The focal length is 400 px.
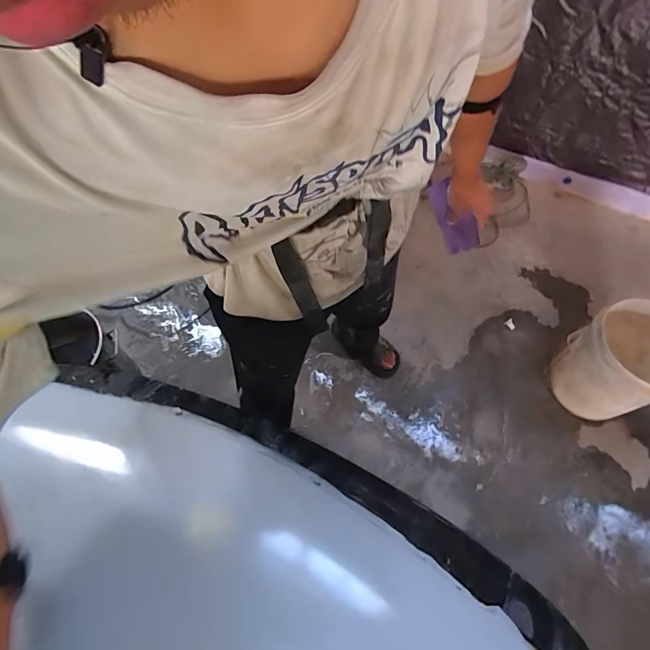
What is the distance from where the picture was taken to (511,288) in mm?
1629

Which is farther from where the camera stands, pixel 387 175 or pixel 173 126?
pixel 387 175

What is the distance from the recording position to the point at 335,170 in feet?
1.064

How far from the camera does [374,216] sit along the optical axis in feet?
1.848

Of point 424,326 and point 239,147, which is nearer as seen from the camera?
point 239,147

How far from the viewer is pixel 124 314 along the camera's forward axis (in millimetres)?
1517

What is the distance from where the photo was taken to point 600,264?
67.13 inches

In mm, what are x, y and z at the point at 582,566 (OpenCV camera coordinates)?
(784, 735, 1223)

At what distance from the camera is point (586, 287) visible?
1684 mm

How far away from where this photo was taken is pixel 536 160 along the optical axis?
5.938 feet

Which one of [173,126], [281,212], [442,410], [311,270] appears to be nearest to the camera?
[173,126]

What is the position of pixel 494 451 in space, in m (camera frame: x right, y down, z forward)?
(0.560, 0.420, 1.331)

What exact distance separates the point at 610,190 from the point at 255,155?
197.0cm

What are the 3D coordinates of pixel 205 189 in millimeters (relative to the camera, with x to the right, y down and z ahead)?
(-80, -91, 270)

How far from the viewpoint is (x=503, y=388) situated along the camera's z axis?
143.9 centimetres

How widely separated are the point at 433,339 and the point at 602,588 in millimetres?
898

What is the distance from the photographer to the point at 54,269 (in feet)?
0.883

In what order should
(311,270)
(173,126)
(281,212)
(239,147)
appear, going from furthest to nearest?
(311,270)
(281,212)
(239,147)
(173,126)

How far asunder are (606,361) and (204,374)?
4.575 feet

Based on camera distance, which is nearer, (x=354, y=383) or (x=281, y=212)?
(x=281, y=212)

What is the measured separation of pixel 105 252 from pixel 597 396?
140.0cm

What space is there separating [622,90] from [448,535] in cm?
162.7

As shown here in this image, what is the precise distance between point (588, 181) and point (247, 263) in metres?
1.805
